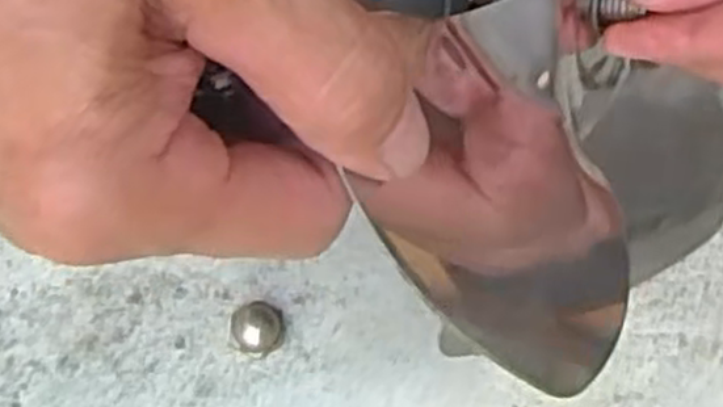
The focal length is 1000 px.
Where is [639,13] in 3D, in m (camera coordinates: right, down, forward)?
(0.073, -0.050, 0.273)

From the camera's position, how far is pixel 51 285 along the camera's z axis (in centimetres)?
36.0

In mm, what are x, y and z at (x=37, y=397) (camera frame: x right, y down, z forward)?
(-117, 70, 348)

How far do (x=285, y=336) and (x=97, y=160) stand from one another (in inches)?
8.04

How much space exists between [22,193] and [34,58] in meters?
0.02

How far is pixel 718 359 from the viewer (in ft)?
1.20

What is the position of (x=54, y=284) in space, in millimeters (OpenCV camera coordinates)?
(-114, 30, 360)

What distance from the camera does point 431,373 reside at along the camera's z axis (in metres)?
0.36

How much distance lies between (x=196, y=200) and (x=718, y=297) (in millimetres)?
252

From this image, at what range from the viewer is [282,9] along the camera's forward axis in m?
0.17

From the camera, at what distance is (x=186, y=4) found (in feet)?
0.55

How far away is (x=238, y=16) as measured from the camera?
171 millimetres

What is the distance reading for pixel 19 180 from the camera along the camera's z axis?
16.6cm

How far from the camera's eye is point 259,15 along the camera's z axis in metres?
0.17

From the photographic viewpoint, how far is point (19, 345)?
35.3cm

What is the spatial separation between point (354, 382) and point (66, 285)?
112mm
